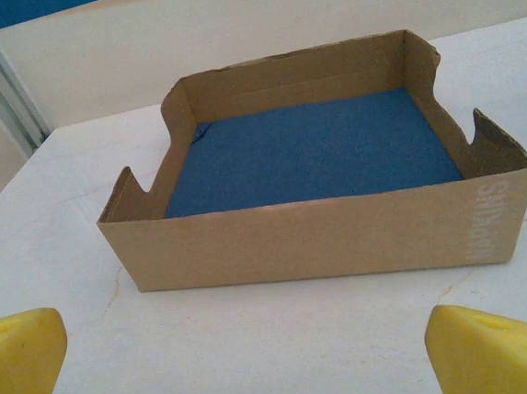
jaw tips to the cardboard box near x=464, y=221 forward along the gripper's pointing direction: 0.072 meters
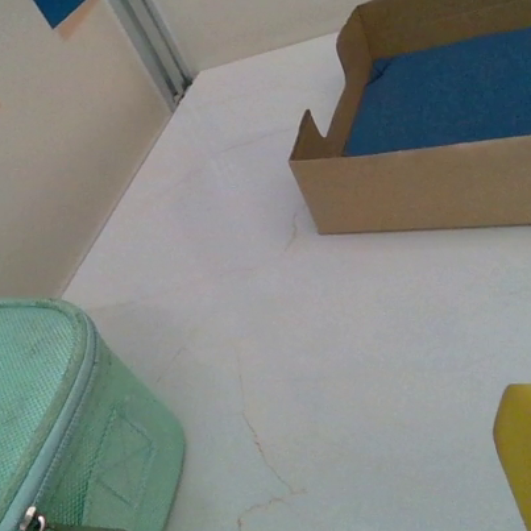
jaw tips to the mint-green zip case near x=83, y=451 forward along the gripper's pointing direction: 0.063 meters
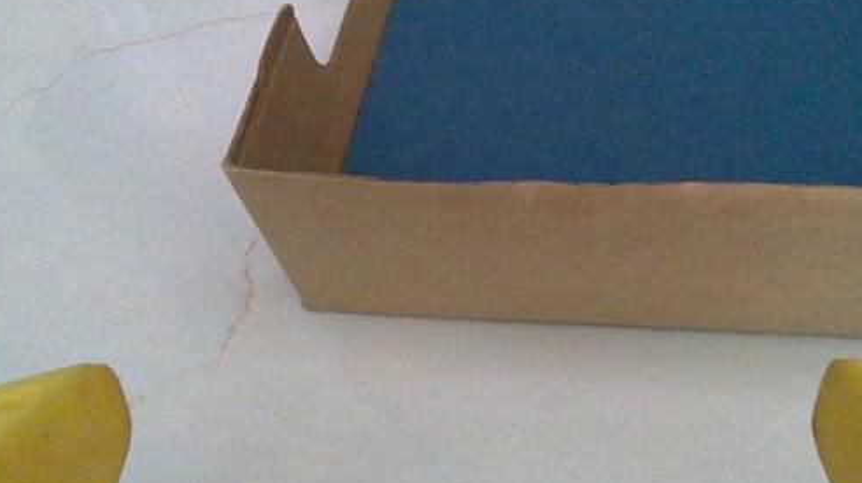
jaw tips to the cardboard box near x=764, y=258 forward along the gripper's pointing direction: 0.041 meters
